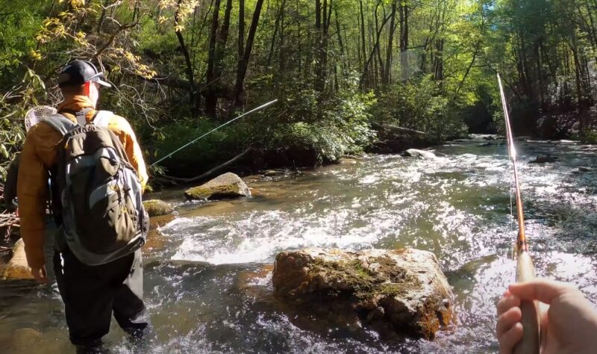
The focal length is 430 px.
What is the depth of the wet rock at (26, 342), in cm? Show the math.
Opposite edges: (12, 343), (43, 343)
Physical size: about 26.0 cm
Size in the image = 43 - 12 = 31 px
Depth = focal length * physical size / size in the image = 430 * 26.0 / 31 = 360.6 cm
